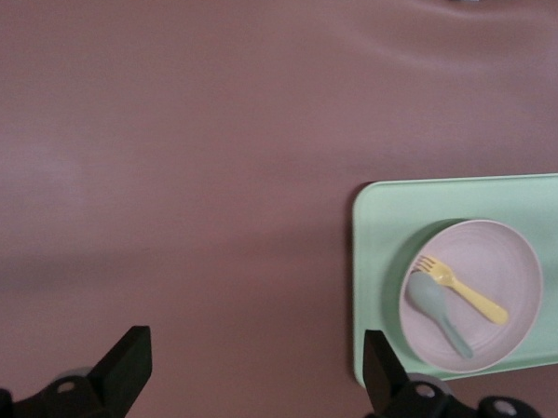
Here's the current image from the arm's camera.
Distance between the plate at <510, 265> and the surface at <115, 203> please 485 millimeters
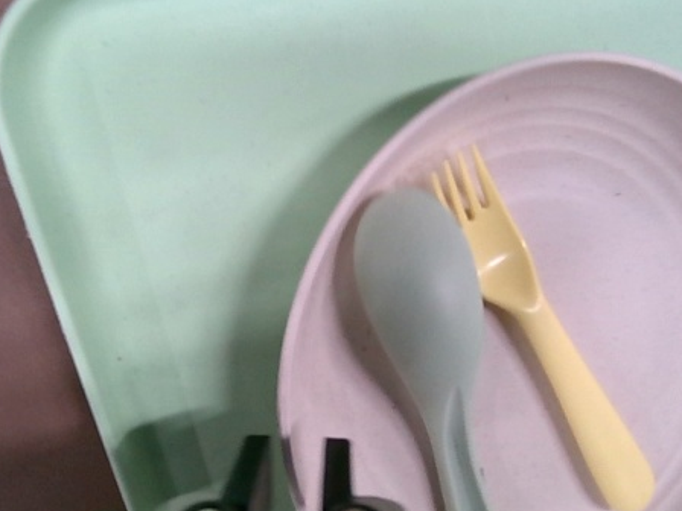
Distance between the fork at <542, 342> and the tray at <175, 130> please 133 millimeters
